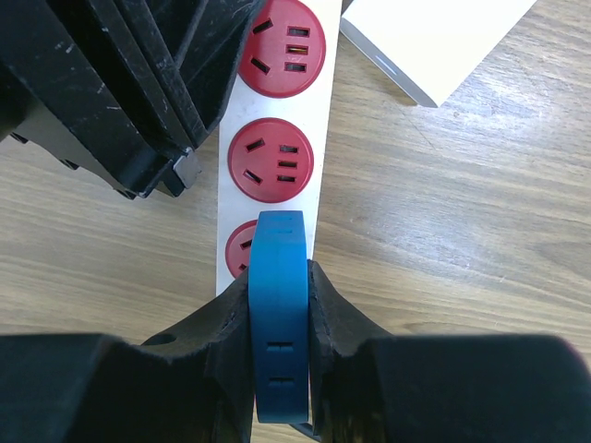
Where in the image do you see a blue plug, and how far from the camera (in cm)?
[279,319], 10.3 cm

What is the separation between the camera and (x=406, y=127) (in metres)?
0.178

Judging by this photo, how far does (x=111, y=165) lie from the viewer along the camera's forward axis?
0.073 meters

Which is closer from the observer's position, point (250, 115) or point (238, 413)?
point (238, 413)

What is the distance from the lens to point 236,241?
0.163 m

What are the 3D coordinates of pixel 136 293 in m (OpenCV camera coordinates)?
(-0.095, 0.041, 0.214)

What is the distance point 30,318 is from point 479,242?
269mm

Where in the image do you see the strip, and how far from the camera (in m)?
[319,129], 0.151 m

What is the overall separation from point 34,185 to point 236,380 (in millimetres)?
172

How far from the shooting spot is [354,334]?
78mm

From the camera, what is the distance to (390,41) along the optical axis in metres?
0.138

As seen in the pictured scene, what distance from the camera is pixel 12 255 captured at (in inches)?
8.19

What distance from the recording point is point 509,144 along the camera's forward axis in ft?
0.587

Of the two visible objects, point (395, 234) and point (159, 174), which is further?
point (395, 234)

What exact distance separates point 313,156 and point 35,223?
162mm

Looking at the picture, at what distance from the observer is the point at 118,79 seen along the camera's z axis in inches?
2.95

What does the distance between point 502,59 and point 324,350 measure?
0.541 feet

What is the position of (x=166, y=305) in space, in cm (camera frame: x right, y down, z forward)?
(-7.7, 4.8, 21.6)

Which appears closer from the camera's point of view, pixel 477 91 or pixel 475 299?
pixel 477 91
